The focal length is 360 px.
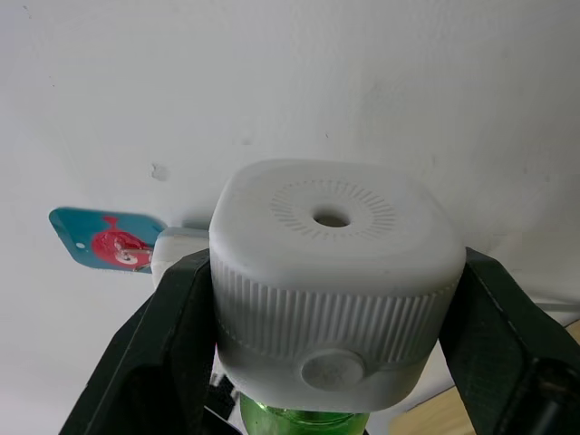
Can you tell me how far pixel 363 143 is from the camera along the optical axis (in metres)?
0.177

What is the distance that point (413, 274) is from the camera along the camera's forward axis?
66 millimetres

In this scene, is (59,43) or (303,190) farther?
(59,43)

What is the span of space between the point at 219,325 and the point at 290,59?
0.113m

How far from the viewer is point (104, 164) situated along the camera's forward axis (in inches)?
7.49

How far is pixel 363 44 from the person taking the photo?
141mm

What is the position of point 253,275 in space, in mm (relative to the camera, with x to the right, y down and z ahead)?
(-7, 11, 65)

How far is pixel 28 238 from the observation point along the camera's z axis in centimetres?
24.2

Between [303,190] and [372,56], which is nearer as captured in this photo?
[303,190]

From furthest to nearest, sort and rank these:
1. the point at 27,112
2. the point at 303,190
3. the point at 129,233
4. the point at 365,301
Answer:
the point at 129,233, the point at 27,112, the point at 303,190, the point at 365,301

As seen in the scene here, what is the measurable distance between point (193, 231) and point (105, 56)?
103 mm

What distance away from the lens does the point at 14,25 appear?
137 millimetres

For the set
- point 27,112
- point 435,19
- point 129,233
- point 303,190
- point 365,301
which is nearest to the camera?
point 365,301

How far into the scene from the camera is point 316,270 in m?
0.064

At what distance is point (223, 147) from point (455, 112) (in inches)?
4.46

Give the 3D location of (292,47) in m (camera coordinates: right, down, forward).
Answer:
(0.000, -0.069, 0.142)

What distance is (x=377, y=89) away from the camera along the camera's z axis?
0.507ft

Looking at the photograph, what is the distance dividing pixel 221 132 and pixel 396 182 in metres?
0.106

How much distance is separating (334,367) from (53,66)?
0.166m

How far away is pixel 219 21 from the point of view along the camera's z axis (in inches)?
5.32

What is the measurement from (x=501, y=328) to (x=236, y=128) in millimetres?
141

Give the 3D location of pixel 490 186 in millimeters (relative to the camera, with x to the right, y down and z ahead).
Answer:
(113, -18, 198)

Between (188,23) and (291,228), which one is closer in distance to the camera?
(291,228)
